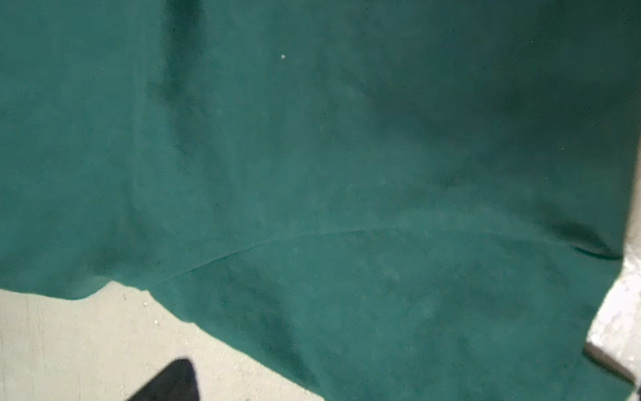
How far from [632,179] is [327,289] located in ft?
0.382

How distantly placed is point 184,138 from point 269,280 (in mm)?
64

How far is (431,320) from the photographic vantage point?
16.8 centimetres

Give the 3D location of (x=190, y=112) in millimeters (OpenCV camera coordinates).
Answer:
(-50, -34, 196)

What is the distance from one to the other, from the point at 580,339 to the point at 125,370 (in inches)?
9.55

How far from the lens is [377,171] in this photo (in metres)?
0.158

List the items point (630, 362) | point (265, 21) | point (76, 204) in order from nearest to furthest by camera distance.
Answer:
point (630, 362) → point (265, 21) → point (76, 204)

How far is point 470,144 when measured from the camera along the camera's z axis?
0.137 m

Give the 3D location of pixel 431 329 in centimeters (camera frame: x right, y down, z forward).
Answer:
(4.1, 4.3, 16.9)

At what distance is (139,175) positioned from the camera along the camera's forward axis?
226mm

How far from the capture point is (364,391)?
195 mm

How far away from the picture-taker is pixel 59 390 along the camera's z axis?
1.117 feet

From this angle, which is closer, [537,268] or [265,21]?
[537,268]

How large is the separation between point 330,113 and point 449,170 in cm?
4.6

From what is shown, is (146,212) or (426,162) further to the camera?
(146,212)

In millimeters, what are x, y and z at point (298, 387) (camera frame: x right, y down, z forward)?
(-7, 75, 220)

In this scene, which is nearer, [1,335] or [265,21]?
[265,21]

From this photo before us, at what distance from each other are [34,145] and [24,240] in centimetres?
6.2

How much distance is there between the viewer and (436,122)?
0.464 ft

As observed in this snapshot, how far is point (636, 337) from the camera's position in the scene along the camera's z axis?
130 millimetres

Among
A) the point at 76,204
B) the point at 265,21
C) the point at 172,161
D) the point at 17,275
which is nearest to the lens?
the point at 265,21

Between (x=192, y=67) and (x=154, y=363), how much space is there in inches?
6.18

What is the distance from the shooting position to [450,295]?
160 millimetres
